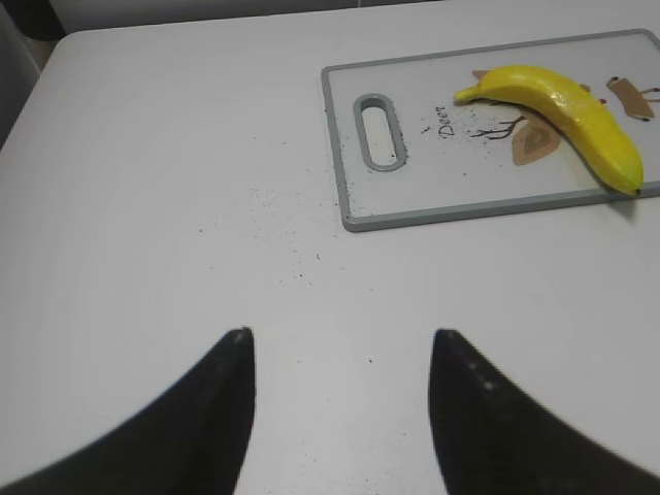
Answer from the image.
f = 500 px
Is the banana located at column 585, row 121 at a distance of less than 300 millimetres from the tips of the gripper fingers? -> No.
